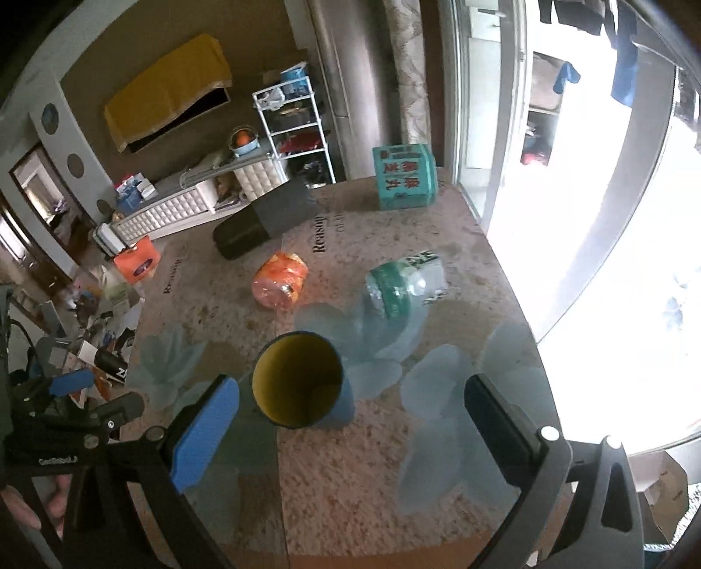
For my depth test, please say which of point (287, 494) and point (290, 108) is the farther object.
point (290, 108)

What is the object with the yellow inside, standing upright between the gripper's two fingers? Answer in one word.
Cup

Guess how far point (468, 104) is from the lens.
42.2 inches

Need depth of point (186, 387) from the camera.
12.5 inches

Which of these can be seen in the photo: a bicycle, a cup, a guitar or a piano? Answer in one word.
Cup

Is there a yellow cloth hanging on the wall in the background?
Yes, a yellow cloth hangs on the wall at the upper left.

Work out whether point (356, 208) or the cup at pixel (300, 381) is the more distant one.
point (356, 208)

